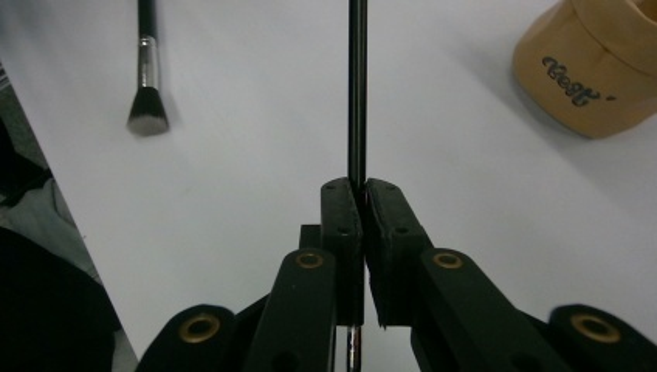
How far away does the surface at [151, 154] sit from the point where this was shot?
(A) 11.7 cm
(B) 22.6 cm
(C) 6.0 cm
Answer: (B)
What's the distance to the surface at [200, 180] from the camera position?
(A) 10.9 cm
(B) 21.7 cm
(C) 5.4 cm
Answer: (B)
Quick one: the surface at [598, 270] or the surface at [403, 316], which is farther out from the camera?
(A) the surface at [598, 270]
(B) the surface at [403, 316]
Answer: (A)
What depth does the camera see the surface at [482, 126] at?
(A) 147.6 cm
(B) 39.9 cm
(C) 76.7 cm
(D) 20.7 cm
Answer: (D)
Find the depth of the surface at [340, 175].
(A) 13.2 cm
(B) 5.3 cm
(C) 20.7 cm
(D) 8.4 cm
Answer: (C)
Estimate the distance between the camera and the surface at [606, 121].
(A) 17.7 cm
(B) 33.4 cm
(C) 62.9 cm
Answer: (A)
